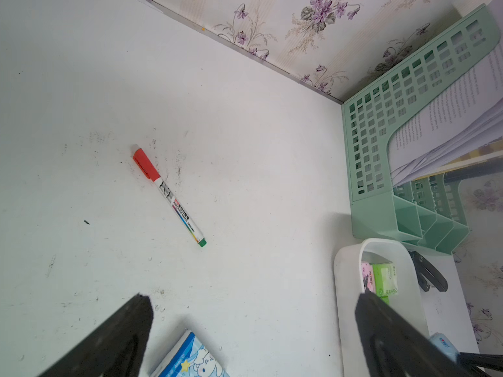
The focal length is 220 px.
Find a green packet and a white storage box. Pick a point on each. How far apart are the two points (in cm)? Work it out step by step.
Green packet: pixel (385, 276), depth ≈ 41.3 cm
White storage box: pixel (379, 251), depth ≈ 43.9 cm
Offset in the image plane ≈ 3.8 cm
Depth offset = 43.9 - 41.3 = 2.6 cm
Total distance = √(offset in the image plane² + depth offset²) = √(3.8² + 2.6²) = 4.6 cm
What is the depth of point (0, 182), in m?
0.213
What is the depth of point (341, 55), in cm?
49.6
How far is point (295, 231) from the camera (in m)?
0.377
